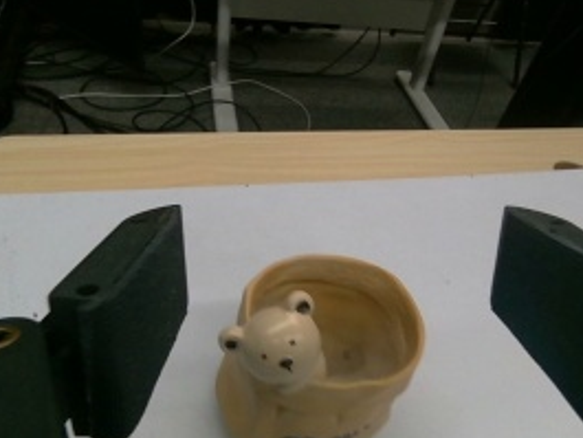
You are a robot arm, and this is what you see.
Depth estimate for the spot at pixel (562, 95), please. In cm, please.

132.3 centimeters

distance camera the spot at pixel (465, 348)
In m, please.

0.286 meters

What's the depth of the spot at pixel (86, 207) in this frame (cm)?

33.2 centimeters

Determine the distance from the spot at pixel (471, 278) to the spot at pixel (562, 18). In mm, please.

1212 millimeters

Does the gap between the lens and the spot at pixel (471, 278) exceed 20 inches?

nope

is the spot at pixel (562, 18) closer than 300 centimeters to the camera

yep

